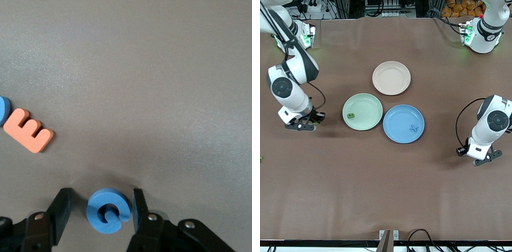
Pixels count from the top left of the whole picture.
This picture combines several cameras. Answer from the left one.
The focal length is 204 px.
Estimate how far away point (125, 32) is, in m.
0.147
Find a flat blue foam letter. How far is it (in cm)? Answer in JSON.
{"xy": [108, 210], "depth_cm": 15.2}
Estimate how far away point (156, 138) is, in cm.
15.3
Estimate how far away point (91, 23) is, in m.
0.146
